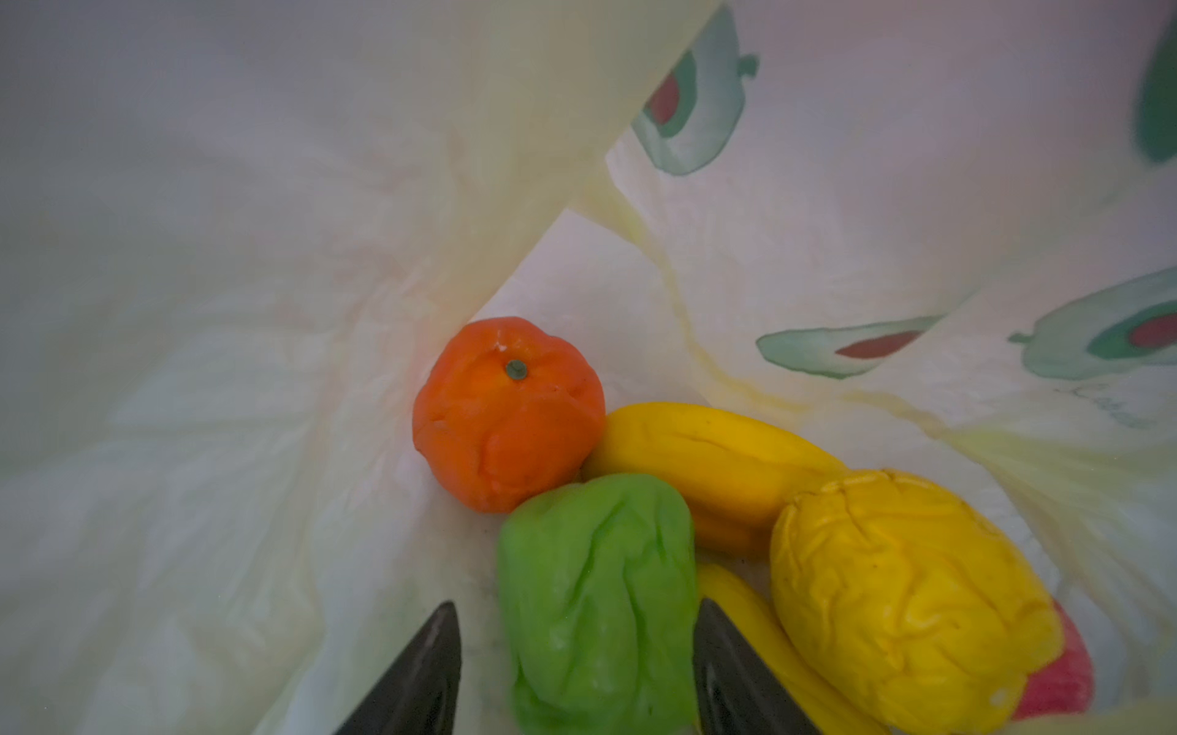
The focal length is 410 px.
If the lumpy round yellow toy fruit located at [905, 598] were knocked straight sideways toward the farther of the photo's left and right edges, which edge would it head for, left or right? left
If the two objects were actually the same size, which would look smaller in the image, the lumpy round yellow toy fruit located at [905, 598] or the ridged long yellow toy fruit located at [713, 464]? the ridged long yellow toy fruit
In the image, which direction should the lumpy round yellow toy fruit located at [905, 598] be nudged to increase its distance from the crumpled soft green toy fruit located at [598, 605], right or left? right
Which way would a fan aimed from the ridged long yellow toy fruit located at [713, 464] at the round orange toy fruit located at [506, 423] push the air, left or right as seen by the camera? left
